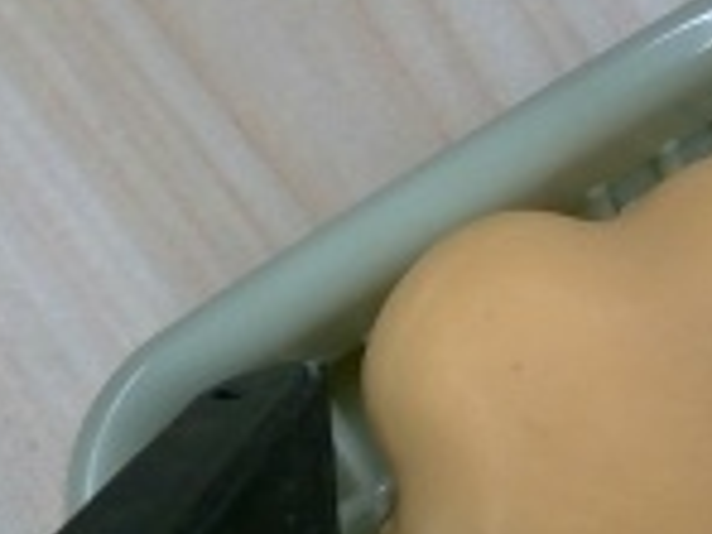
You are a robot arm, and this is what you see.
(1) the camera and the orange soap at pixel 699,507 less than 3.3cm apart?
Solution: no
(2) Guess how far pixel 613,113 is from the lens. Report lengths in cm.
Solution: around 11.1cm
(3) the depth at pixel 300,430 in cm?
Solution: around 8.7cm
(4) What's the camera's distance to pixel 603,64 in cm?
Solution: around 11.2cm
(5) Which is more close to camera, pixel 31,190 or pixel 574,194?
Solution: pixel 574,194
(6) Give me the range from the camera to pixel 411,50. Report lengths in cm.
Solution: around 14.6cm
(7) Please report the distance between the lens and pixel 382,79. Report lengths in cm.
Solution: around 14.6cm
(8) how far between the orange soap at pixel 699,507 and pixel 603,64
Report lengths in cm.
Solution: around 5.7cm
